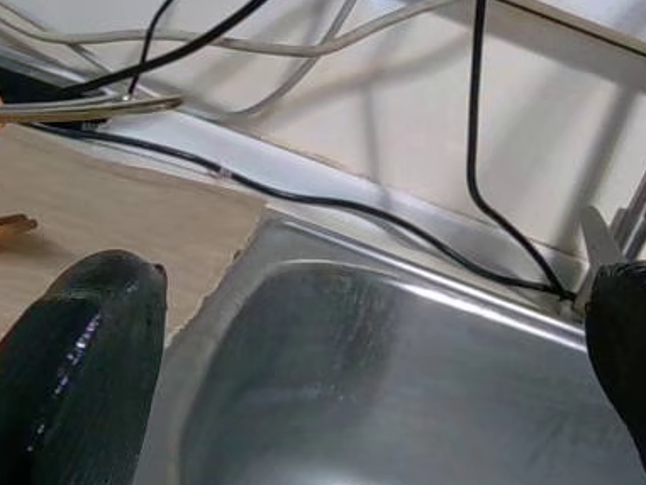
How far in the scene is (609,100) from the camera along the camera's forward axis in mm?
518

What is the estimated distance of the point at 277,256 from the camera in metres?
0.40

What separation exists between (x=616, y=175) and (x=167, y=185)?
343 millimetres

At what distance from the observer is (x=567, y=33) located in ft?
1.66

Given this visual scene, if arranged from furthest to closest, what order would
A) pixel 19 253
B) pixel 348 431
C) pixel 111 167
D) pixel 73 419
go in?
pixel 348 431
pixel 111 167
pixel 19 253
pixel 73 419

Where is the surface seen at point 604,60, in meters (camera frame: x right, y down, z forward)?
(0.213, -0.138, 0.510)

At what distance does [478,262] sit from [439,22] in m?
0.19

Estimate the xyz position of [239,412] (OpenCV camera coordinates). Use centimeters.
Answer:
(-4.9, 10.2, 41.3)

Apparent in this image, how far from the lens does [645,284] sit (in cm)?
8.9

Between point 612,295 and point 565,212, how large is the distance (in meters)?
0.47

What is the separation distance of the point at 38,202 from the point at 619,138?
0.42 meters

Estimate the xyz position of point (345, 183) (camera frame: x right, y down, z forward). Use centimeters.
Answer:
(1.8, -4.6, 54.1)

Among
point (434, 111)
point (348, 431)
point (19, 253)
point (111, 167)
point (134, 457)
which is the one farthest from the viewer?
point (434, 111)

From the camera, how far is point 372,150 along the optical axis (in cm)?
54.1

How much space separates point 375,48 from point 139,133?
0.19m

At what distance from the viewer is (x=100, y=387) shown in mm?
74

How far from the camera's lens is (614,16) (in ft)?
1.55

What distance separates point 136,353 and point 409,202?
18.41 inches

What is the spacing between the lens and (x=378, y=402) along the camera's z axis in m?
0.47

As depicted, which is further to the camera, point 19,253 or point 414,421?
point 414,421

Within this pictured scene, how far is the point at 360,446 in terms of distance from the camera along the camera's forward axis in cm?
47.4

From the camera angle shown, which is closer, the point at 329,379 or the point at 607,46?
the point at 329,379

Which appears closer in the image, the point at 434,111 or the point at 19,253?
the point at 19,253
